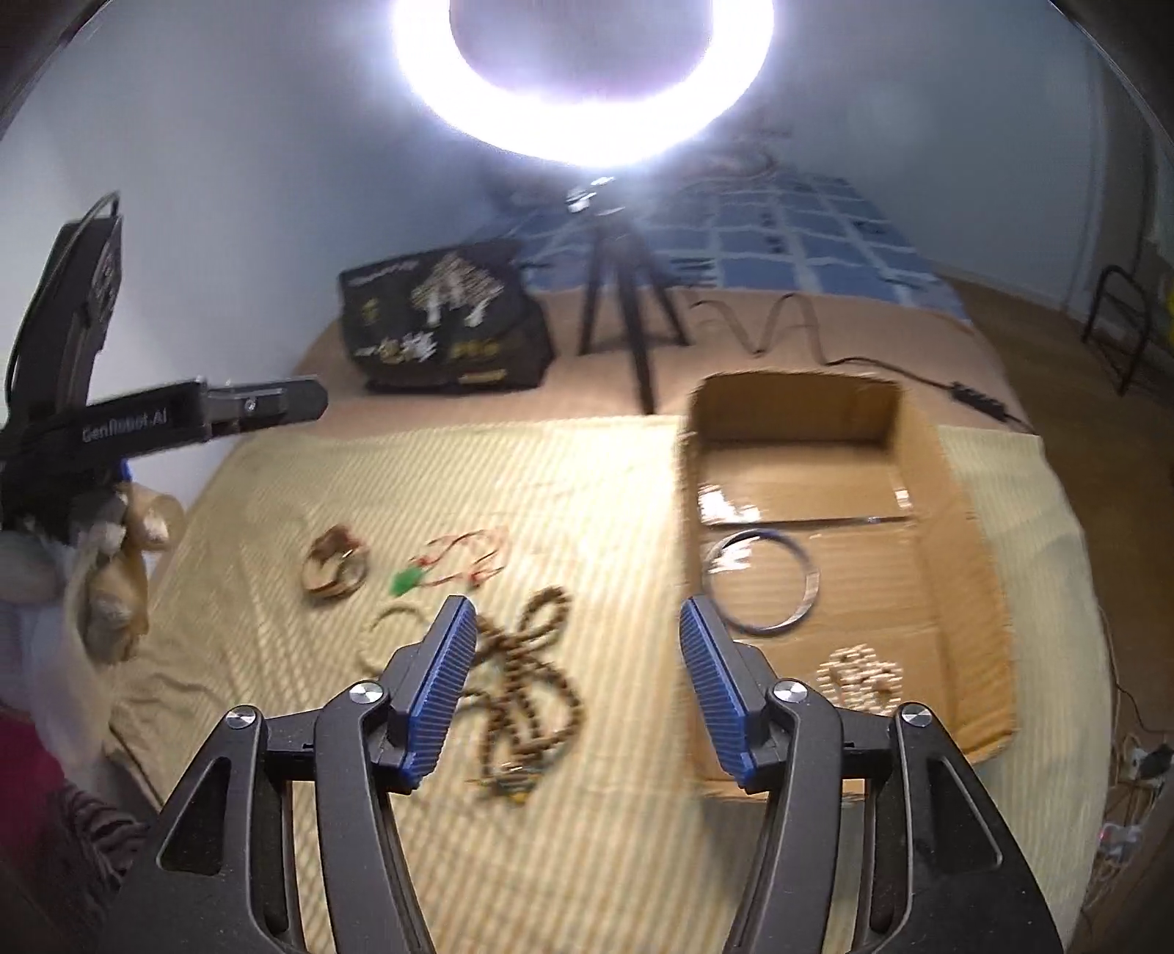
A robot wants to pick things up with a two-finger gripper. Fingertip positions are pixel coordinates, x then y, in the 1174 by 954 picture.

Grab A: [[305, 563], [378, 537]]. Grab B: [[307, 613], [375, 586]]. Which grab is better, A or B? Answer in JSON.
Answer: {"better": "A", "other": "misses"}

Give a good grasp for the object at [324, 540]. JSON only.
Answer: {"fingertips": [[305, 602], [368, 532]]}

